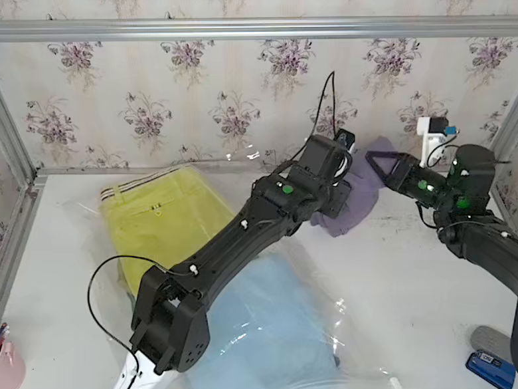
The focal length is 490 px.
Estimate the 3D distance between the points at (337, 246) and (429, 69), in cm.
44.4
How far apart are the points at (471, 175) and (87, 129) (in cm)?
86.6
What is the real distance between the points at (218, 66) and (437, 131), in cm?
48.5
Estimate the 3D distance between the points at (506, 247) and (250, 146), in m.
0.692
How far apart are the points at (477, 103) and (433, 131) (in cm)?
38.4
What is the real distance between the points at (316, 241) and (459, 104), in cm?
46.6
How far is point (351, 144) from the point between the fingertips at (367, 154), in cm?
8.0
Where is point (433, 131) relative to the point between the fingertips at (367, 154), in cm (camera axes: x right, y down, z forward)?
9.8, -3.0, -6.9
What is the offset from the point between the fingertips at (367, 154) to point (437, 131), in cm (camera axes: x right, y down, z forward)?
10.2, -2.9, -7.5
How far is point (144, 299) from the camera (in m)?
0.620
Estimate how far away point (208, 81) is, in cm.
109.1
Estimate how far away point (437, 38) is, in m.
1.022
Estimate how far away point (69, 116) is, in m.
1.147
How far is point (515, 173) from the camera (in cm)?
120.6
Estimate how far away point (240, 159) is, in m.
1.206
